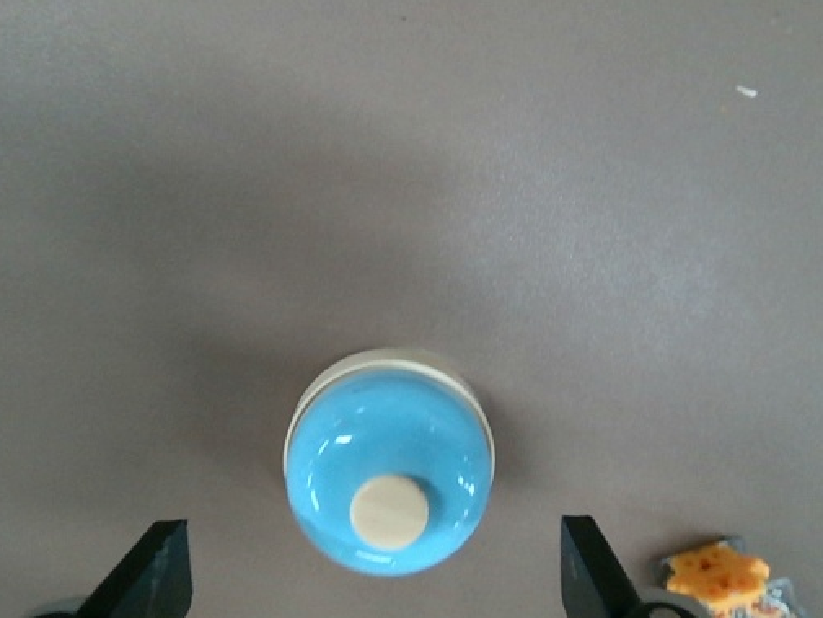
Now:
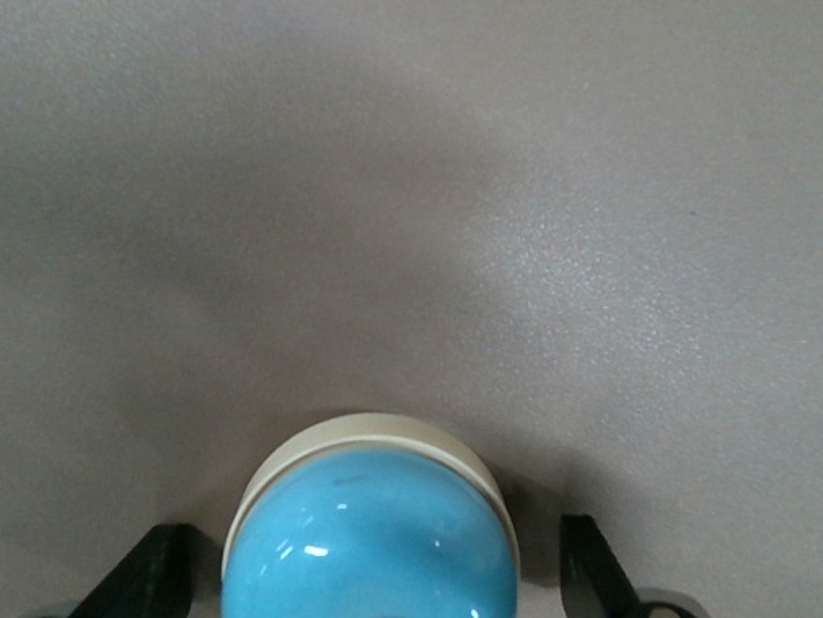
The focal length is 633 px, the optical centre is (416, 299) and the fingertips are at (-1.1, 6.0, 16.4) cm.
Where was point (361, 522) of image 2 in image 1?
[374, 415]
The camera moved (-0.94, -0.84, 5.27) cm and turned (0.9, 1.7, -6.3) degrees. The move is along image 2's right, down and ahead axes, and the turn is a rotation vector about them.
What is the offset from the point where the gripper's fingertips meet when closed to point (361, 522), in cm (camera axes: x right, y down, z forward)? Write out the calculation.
Same point in image 1: (374, 415)
Lens distortion: small
Corrected for the turn = (374, 415) rotated by (-0.9, -1.7, 6.3) degrees = (342, 419)
Disparity in y = 419 - 522 = -103 px
Pixels from centre = 419 - 299 = 120 px
Depth = (focal length × move down - pixels from centre × move ahead) / disparity = (633 × (-0.84) - 120 × 5.27) / (-103) = (-531.72 - 632.4) / (-103) = -1164.12 / (-103) = 11.3 cm
Right of the camera = (x - centre x) × depth / focal length = (361 - 416) × 11.3 / 633 = -1.0 cm
Down from the camera = (y - centre y) × depth / focal length = (522 - 299) × 11.3 / 633 = 4.0 cm
Offset = (right, down, depth) - fingertips = (-1.0, 4.0, 11.3) - (-1.1, 6.0, 16.4) = (0.1, -2.0, -5.1) cm
Between the fingers? no
